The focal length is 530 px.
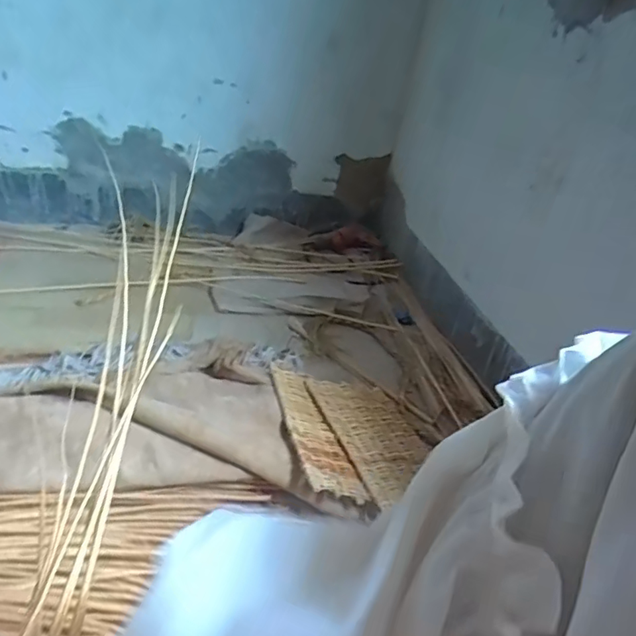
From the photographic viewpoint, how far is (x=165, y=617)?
0.796 ft

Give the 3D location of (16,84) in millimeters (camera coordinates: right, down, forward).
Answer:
(-1053, -815, 1837)

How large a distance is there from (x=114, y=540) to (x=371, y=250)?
1561mm

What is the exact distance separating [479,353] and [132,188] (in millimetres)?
1525

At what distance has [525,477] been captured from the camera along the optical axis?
23.3cm

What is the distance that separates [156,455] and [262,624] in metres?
0.794

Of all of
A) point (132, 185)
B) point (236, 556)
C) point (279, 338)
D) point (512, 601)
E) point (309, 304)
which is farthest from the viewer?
point (132, 185)

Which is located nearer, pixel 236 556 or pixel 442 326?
pixel 236 556

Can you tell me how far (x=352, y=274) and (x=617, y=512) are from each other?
184.6cm

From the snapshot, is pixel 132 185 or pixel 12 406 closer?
pixel 12 406

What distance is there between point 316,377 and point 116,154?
1.328 m

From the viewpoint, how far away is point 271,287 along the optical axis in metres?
1.832

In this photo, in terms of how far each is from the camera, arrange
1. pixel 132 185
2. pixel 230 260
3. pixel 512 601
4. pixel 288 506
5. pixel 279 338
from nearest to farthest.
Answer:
pixel 512 601, pixel 288 506, pixel 279 338, pixel 230 260, pixel 132 185

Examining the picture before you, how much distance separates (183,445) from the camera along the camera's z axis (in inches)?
39.51

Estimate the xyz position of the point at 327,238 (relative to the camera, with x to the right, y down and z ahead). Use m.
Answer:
(0.041, -0.343, 2.261)

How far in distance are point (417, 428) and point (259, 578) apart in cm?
104.7

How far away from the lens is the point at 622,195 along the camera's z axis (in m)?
1.019

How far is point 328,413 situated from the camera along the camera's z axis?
117.6 centimetres

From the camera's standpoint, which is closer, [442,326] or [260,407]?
[260,407]

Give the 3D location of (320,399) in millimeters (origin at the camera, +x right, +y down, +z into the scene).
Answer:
(7, 189, 1219)

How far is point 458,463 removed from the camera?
296 millimetres

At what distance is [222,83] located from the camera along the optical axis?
6.324 ft

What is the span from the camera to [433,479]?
294mm
